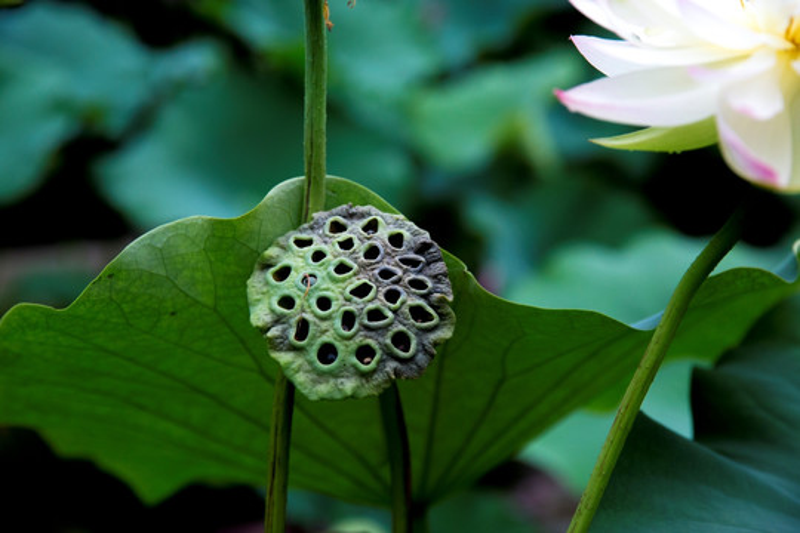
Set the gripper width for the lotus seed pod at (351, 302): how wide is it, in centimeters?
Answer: around 9.5 cm
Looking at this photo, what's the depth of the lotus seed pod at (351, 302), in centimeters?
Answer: around 63.4 cm
